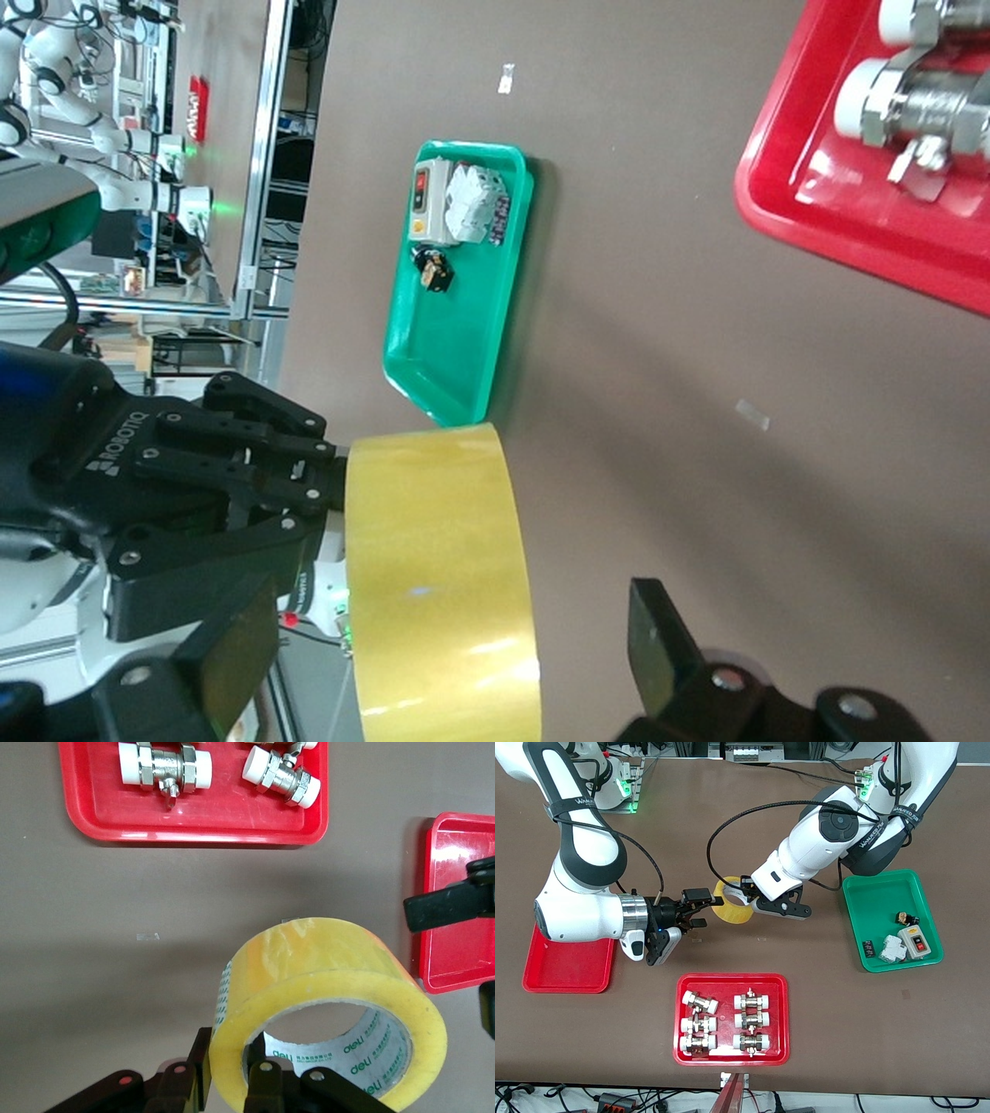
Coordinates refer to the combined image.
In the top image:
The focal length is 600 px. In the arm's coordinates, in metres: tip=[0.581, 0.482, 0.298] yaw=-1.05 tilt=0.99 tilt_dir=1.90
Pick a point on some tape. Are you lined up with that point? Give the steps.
Tape: at (441, 580)
Where the gripper would land if lowered vertically: (459, 591)
Error right in the image ≈ 0.007 m (as if seen from straight overhead; perspective puts the point's pixel left of the landing spot)
Error up in the image ≈ 0.006 m
Image right, in the arm's axes = (cos(yaw), sin(yaw)) = (cos(-1.05), sin(-1.05)) = (0.498, -0.867)
Image up, in the arm's axes = (-sin(yaw), cos(yaw)) = (0.867, 0.498)
Move = error right · image right + error up · image up = 0.007 · (0.498, -0.867) + 0.006 · (0.867, 0.498) = (0.009, -0.003) m
New position = tip + move = (0.581, 0.482) + (0.009, -0.003) = (0.590, 0.479) m
Distance to move = √(0.009² + (-0.003)²) = 0.009 m
Lined up (within 0.02 m)? 0.009 < 0.02, so yes
